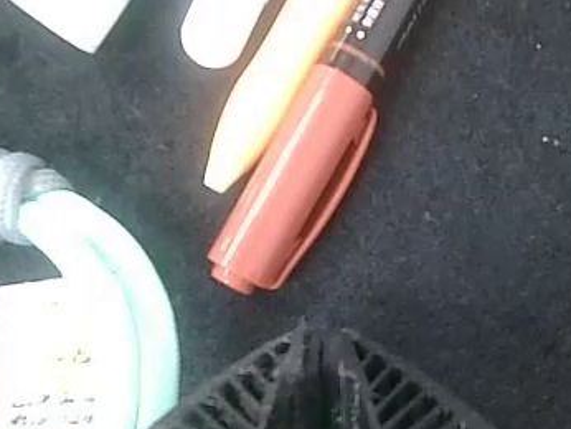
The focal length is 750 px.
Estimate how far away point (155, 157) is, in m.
0.14
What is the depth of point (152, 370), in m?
0.13
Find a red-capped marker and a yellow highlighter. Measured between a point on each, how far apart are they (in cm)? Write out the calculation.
Red-capped marker: at (292, 188), depth ≈ 12.9 cm
Yellow highlighter: at (325, 15), depth ≈ 13.2 cm
Gap across the image ≈ 3.1 cm
Depth gap = 13.2 - 12.9 = 0.3 cm
Distance = sqrt(gap across the image^2 + depth gap^2) = sqrt(3.1^2 + 0.3^2) = 3.1 cm
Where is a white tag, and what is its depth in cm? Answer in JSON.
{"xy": [50, 386], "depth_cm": 13.9}
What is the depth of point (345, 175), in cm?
13.4
